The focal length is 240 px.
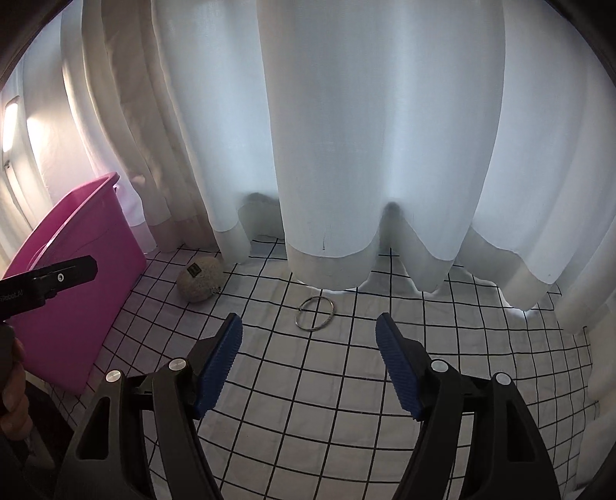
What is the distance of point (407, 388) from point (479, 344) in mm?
253

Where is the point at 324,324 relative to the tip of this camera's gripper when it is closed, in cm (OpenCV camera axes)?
(1.8, 4.0, 15.4)

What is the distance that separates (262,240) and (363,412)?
1.010ft

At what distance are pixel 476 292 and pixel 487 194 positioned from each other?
148mm

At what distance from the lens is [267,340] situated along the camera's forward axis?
10.72 inches

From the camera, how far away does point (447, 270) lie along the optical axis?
25.9 cm

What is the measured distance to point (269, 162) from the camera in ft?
0.984

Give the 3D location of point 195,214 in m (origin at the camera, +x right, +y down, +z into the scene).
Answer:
(-0.184, -0.077, 0.346)

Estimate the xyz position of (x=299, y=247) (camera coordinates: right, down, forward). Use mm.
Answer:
(-11, -17, 270)

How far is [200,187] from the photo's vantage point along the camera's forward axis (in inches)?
10.26

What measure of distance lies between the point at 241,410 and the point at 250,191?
29.9 cm

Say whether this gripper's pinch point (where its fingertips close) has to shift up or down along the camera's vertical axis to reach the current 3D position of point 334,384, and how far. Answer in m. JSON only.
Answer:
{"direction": "down", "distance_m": 0.096}

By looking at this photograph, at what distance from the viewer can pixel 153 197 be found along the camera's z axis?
319 mm

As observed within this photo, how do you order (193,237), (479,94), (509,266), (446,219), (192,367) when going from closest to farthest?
(192,367) → (479,94) → (446,219) → (509,266) → (193,237)

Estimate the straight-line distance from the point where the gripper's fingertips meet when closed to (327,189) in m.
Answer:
0.132

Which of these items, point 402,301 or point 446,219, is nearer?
point 446,219

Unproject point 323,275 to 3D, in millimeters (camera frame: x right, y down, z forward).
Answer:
(18, 17, 291)

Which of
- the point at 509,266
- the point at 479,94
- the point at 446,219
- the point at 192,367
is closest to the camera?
the point at 192,367

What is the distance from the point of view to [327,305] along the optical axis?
30.3cm

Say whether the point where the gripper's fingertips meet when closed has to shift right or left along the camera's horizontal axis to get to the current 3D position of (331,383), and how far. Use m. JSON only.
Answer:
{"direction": "right", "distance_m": 0.023}

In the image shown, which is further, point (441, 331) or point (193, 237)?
point (193, 237)

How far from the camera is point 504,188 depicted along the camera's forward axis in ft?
0.652

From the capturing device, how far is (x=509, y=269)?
0.251m

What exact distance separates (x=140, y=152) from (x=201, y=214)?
0.150m

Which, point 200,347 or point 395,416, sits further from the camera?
point 395,416

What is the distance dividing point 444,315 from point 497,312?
0.325 ft

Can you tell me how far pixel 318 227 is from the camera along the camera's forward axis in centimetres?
23.8
